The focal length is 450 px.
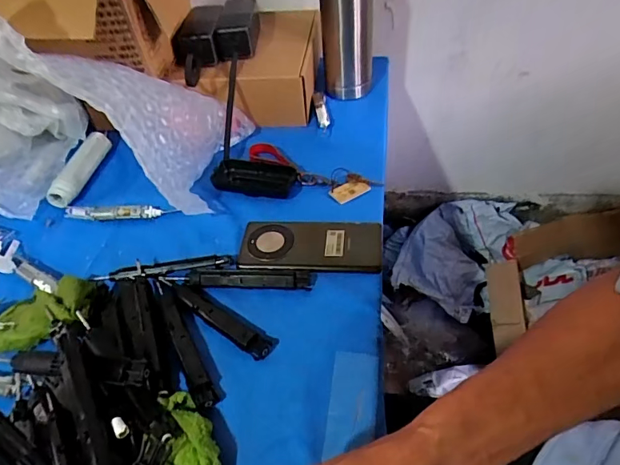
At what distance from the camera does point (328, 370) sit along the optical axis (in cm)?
41.0

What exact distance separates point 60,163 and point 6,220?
0.11 meters

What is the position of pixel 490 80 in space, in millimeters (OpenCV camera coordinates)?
(339, -286, 854)

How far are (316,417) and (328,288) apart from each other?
13.7 cm

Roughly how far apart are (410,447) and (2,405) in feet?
1.24

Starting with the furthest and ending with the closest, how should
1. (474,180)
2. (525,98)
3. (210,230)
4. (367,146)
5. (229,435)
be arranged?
(474,180), (525,98), (367,146), (210,230), (229,435)

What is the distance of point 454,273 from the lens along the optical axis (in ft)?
3.38

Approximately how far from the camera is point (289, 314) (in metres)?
0.46

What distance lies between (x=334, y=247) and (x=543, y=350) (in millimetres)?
242

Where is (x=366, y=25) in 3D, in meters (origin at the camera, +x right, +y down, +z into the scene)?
(0.094, -0.342, 0.750)

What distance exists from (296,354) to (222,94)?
42.6cm

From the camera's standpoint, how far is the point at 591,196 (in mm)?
1016

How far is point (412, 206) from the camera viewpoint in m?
1.10

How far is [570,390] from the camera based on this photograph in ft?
1.01

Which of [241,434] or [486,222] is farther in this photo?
[486,222]

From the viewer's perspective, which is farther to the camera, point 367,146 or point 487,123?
point 487,123

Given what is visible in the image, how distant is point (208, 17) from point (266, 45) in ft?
0.32

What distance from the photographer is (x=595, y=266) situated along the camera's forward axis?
3.084 feet

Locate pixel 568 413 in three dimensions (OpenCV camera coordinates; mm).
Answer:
(181, 127, 309)

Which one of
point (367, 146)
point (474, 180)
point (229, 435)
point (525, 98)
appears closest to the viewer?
point (229, 435)

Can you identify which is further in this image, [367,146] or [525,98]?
[525,98]

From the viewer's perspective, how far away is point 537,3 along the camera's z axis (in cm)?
76.0

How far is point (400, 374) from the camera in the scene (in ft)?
3.46
